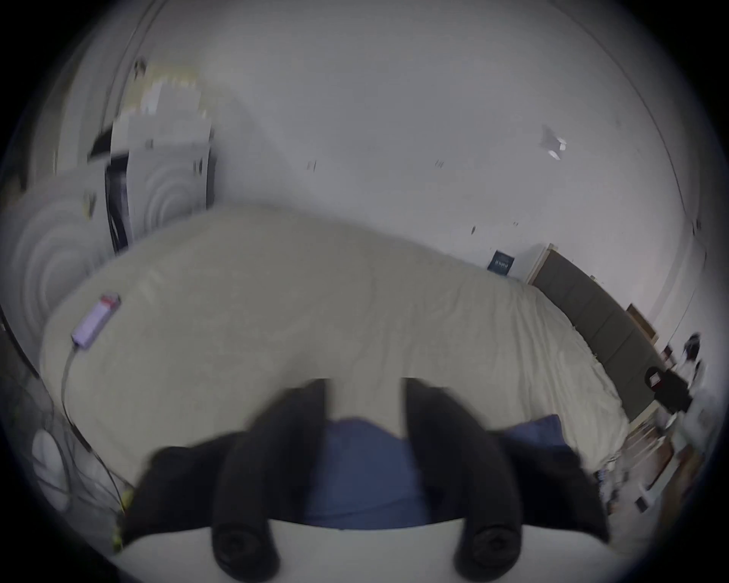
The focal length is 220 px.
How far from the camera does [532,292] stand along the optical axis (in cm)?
101.5

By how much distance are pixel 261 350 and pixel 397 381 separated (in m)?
0.252

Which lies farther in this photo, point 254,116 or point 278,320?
point 254,116

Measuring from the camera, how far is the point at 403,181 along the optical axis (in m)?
1.026

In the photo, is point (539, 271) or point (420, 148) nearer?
point (420, 148)

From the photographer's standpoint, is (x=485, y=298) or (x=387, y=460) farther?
(x=485, y=298)

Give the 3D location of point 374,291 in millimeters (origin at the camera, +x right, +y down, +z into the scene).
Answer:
(26, -2, 596)

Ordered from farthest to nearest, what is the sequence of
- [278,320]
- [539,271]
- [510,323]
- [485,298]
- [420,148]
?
[539,271] > [420,148] > [485,298] > [510,323] > [278,320]

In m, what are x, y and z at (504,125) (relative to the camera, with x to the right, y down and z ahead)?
(0.775, -0.924, 0.789)

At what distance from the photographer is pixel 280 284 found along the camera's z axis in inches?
20.00

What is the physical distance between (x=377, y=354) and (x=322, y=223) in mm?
737

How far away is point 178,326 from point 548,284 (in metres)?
1.683

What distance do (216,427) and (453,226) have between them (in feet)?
4.273

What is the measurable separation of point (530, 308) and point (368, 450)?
0.982 meters

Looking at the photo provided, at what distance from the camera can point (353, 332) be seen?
44.8 centimetres

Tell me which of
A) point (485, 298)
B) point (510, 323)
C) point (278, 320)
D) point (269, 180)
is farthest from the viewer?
point (269, 180)

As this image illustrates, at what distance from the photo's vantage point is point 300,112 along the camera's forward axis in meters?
0.830

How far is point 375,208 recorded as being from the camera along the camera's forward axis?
3.639 ft

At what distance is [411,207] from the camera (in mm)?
1100

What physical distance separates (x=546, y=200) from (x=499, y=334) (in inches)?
43.81

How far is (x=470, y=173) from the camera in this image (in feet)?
3.189

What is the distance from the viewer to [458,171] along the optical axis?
3.195ft

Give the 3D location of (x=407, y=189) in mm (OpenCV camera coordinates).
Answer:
(228, -545, 1047)
